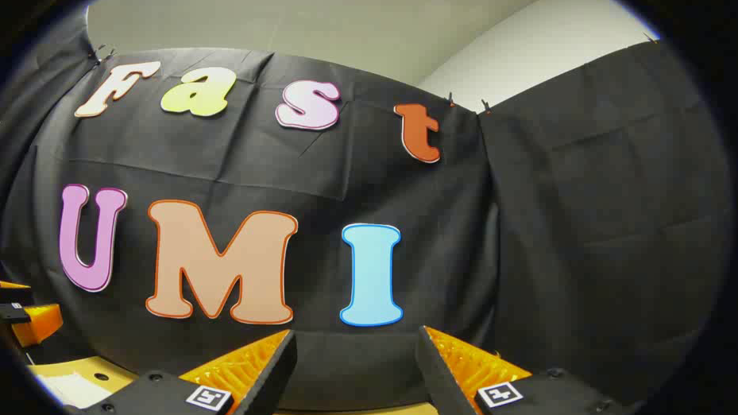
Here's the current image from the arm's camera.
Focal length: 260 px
**Question:** So how far away from us is point (353, 63) in this picture?
**Answer:** around 168.3 cm

**Question:** Which is further into the scene, point (354, 166) or point (426, 107)?
**Answer:** point (426, 107)

**Question:** how far between point (221, 201) and point (353, 63)
**Answer:** around 172.4 cm

**Question:** closer to camera: point (221, 201) or point (474, 300)?
**Answer:** point (221, 201)

**Question:** Quick one: depth of point (468, 103)?
**Answer:** around 129.0 cm

